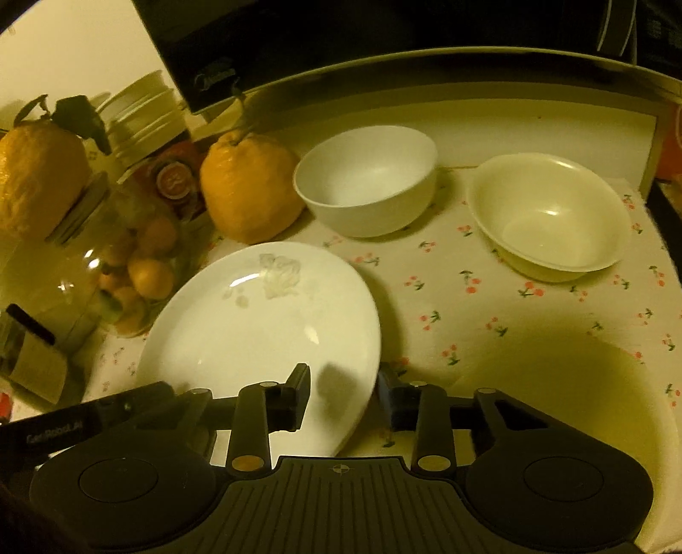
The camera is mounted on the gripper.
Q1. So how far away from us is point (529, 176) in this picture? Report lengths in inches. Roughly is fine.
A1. ~8 in

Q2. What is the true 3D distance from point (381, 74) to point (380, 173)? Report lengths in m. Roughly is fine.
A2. ~0.09 m

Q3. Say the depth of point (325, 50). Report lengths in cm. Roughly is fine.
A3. ~17 cm

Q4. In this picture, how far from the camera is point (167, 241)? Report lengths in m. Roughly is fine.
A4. ~0.25 m

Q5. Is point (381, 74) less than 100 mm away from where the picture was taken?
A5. no

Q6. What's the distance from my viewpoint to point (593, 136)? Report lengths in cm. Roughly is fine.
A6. ~20 cm

